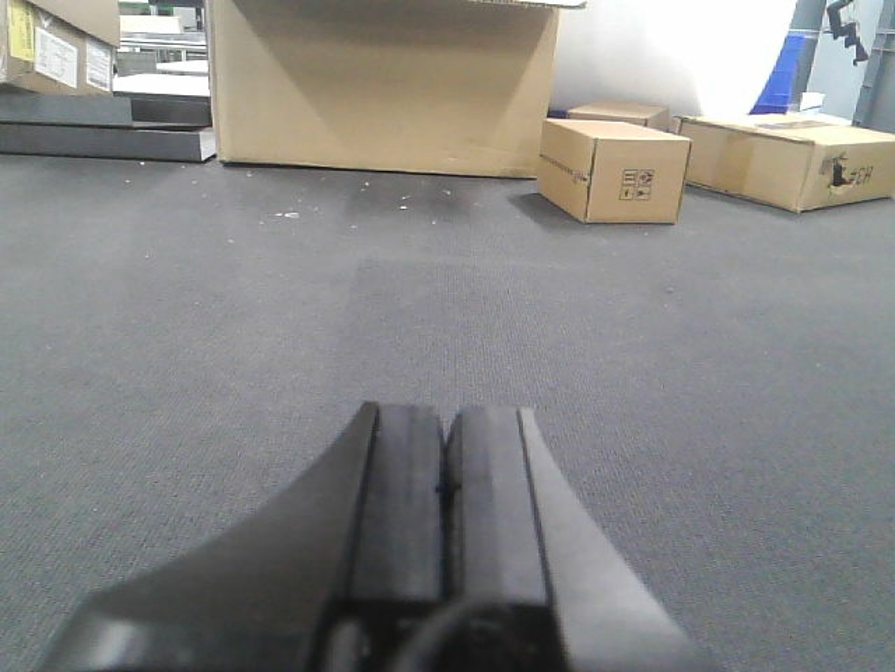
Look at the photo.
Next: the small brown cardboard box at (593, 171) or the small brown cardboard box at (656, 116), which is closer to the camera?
small brown cardboard box at (593, 171)
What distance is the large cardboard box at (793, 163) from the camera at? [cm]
85.8
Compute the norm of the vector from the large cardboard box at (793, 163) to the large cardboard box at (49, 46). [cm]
94.0
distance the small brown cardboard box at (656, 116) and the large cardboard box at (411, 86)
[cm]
34.7
